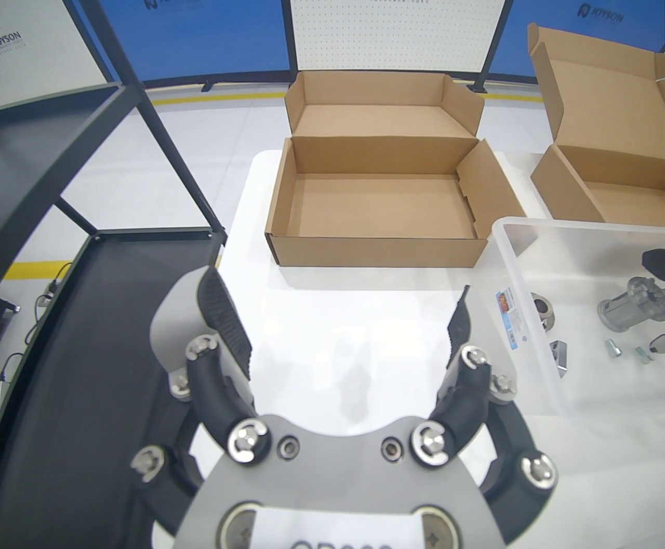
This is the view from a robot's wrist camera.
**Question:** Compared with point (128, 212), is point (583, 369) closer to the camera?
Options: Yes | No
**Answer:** Yes

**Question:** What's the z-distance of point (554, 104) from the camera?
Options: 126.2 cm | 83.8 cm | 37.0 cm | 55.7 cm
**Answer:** 37.0 cm

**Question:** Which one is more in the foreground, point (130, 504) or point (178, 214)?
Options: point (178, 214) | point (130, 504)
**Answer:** point (130, 504)

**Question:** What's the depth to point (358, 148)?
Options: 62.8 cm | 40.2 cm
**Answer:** 40.2 cm

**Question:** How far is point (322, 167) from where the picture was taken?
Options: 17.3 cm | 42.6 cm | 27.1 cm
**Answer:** 42.6 cm

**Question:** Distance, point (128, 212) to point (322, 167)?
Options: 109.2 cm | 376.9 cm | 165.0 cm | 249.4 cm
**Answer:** 109.2 cm

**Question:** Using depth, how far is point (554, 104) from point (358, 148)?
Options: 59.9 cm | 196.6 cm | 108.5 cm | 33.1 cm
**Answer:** 33.1 cm

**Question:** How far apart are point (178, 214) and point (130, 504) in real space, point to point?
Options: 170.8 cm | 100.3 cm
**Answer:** 100.3 cm

